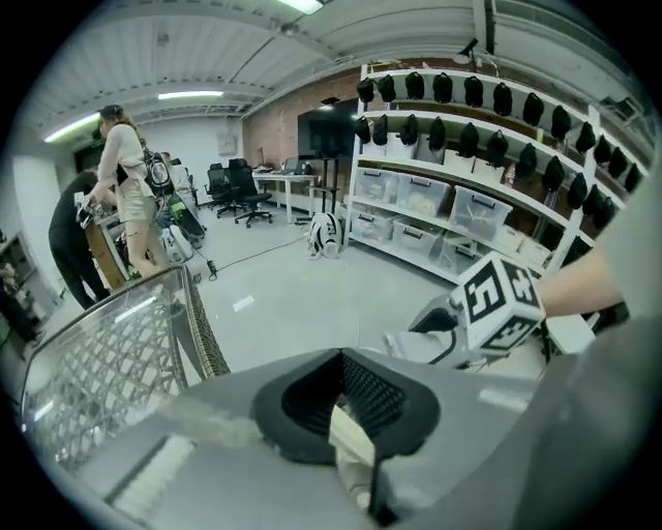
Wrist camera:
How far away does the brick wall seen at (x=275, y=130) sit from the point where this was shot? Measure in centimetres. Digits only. 255.9
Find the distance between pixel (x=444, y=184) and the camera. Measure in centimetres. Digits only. 96.3
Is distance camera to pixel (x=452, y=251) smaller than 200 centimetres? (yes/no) yes
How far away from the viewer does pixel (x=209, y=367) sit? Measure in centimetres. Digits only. 13.5
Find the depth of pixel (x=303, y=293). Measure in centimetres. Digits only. 118.0
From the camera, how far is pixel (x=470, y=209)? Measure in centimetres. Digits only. 86.3
